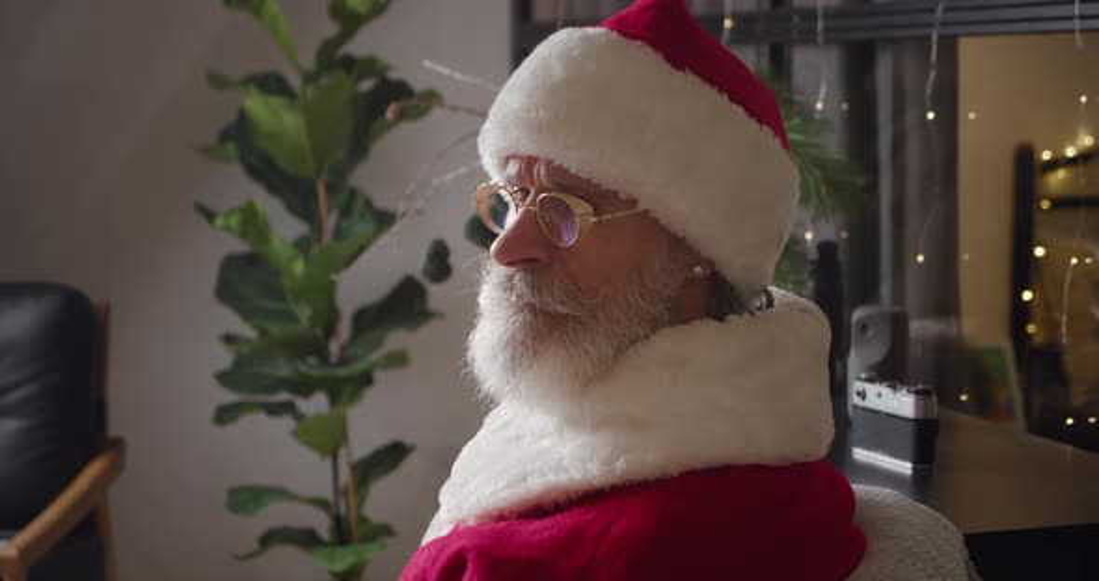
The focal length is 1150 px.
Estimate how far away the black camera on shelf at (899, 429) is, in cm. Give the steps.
Edge pixels: (896, 381), (896, 470)
Physical span ~ 12.6 cm
Span in the image = 470 - 381 = 89 px
Distance = focal length * physical span / span in the image = 1150 * 12.6 / 89 = 162.8 cm
